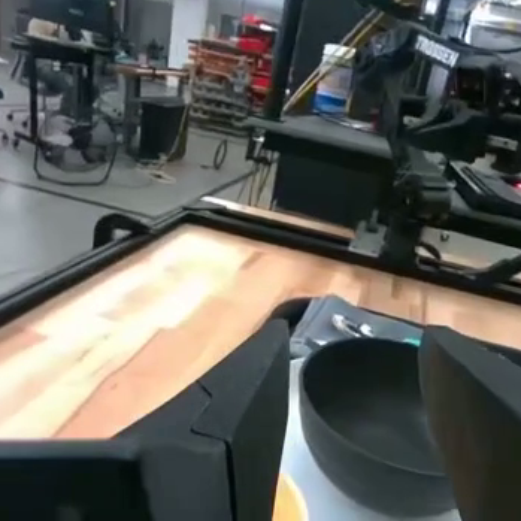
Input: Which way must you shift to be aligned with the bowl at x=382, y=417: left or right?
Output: right
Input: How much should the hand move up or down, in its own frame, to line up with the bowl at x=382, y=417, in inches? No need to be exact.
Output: down 8
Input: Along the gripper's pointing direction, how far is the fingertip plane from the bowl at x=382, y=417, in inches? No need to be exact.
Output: 9
